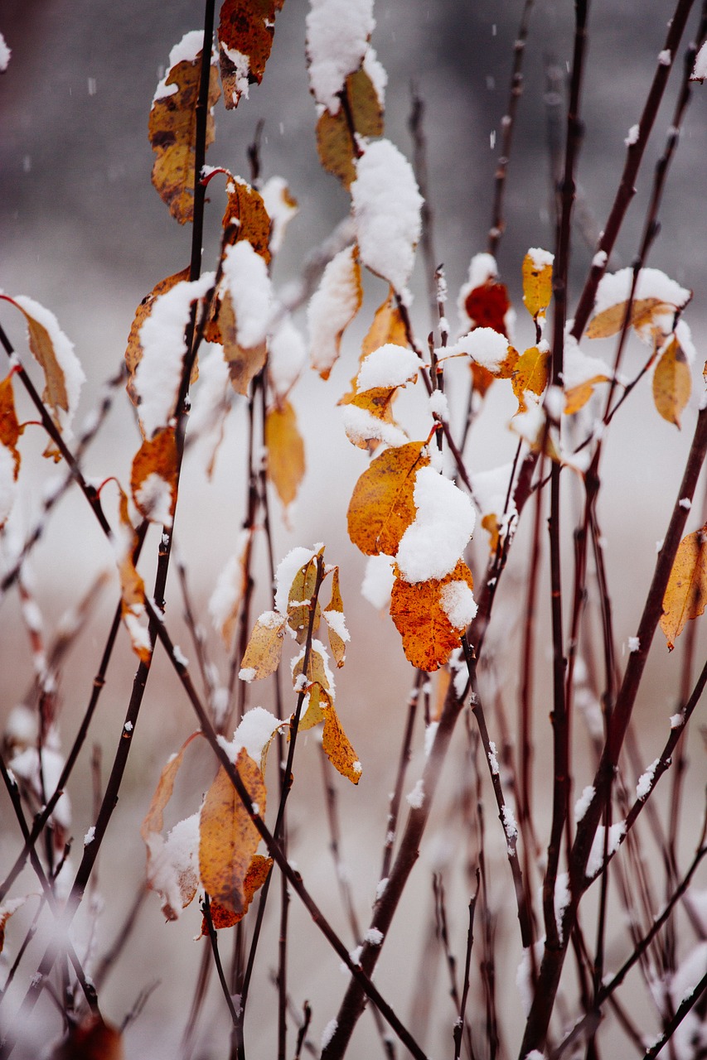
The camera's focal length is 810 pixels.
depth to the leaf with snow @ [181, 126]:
243 millimeters
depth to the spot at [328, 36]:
253 millimeters
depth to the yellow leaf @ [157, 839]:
230 millimeters
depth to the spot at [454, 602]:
224 millimeters
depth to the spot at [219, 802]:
229 millimeters
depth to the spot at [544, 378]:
245 millimeters
